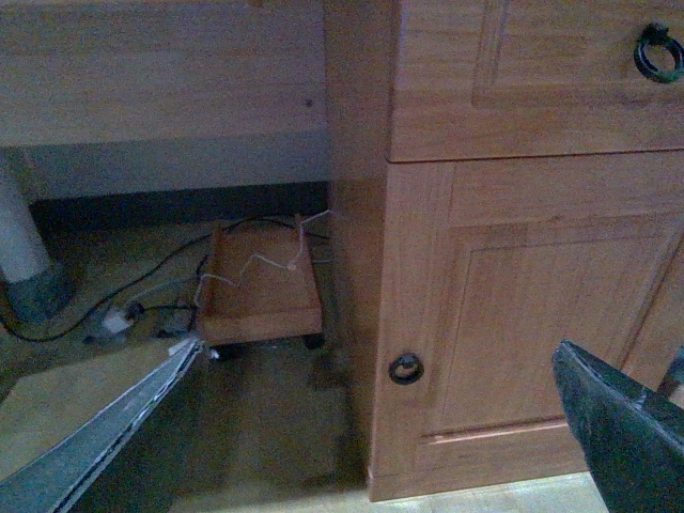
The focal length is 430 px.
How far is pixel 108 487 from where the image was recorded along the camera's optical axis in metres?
0.066

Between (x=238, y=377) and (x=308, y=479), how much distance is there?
29.9 cm

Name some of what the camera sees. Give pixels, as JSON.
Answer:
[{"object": "ring handle", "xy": [656, 50]}]

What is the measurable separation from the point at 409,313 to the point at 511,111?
21.4 centimetres

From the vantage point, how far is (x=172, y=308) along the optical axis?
3.953ft

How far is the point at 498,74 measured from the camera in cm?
32.6

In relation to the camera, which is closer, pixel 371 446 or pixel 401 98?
pixel 401 98

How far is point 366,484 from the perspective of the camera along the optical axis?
0.687 m

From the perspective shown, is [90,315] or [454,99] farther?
[90,315]

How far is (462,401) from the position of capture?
20.88 inches

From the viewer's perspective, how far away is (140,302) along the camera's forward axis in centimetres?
122.2

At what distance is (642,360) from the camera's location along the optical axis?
0.535m

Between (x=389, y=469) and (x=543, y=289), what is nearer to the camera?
(x=543, y=289)

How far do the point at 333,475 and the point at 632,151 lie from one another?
620mm

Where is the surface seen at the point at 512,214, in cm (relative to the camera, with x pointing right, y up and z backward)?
(15.8, 4.4, -39.4)

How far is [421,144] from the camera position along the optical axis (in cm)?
34.6

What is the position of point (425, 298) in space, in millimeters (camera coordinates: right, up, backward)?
(85, -38, -435)

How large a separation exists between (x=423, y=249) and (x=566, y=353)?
0.307m
